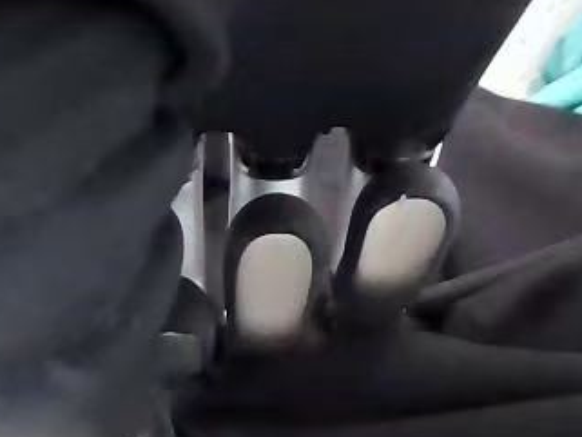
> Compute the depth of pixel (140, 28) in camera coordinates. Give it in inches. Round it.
2 in
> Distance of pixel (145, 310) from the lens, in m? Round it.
0.07 m
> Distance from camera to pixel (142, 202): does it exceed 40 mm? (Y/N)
Y
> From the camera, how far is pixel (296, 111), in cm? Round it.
9 cm
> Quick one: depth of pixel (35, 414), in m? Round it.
0.07 m
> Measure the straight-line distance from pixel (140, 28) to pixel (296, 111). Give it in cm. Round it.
4 cm
